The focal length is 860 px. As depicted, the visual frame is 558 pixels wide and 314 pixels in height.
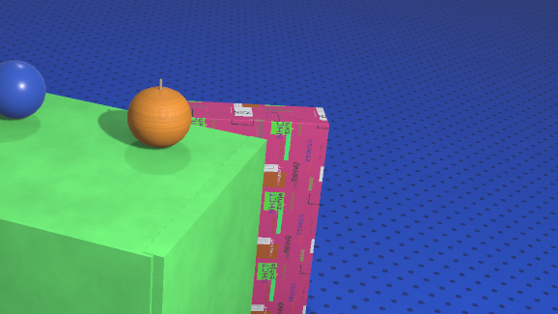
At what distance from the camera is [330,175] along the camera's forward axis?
1542mm

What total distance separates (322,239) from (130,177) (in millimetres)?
619

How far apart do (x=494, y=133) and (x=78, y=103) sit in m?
1.115

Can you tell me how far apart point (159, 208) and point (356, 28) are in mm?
1775

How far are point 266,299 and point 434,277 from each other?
0.927 ft

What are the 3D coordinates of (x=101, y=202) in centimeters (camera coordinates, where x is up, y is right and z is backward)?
(-3.8, -14.7, -71.2)

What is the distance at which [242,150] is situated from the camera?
0.830 metres

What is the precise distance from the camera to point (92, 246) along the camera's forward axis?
2.153 ft

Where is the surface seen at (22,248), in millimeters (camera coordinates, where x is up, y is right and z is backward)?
(-72, -202, -678)

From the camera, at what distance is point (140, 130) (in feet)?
2.600

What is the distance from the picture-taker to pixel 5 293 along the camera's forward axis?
27.66 inches

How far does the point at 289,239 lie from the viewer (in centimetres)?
108.6

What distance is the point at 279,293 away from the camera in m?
1.120

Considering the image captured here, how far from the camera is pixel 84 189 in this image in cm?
72.9

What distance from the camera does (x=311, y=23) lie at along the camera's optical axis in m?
2.413

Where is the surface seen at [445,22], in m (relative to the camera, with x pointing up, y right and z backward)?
(0.400, 0.496, -2.557)
